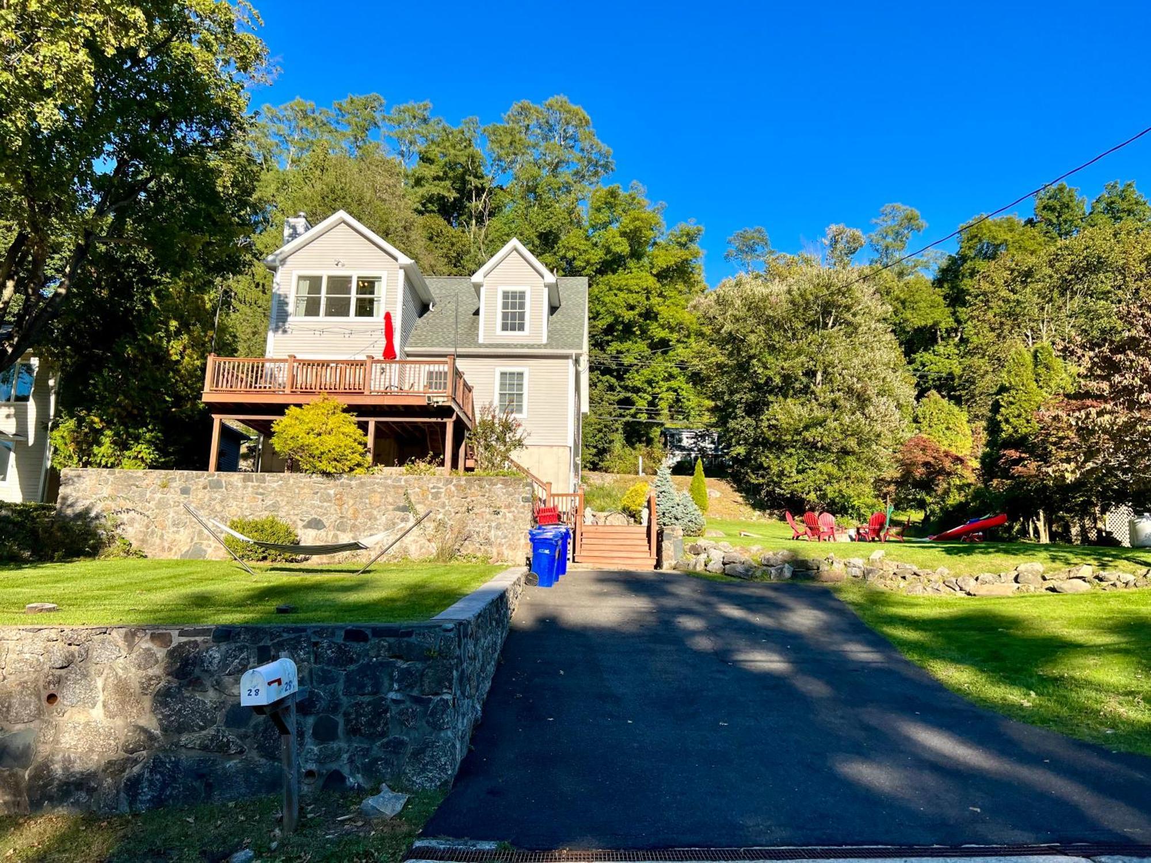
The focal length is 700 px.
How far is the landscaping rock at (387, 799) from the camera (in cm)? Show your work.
Opposite edges: (366, 798), (398, 813)
Real size ≈ 26.7 cm
Size in the image = √((398 - 366)² + (813 - 798)²) = 35 px
Depth = focal length · real size / size in the image = 700 · 26.7 / 35 = 534.0 cm
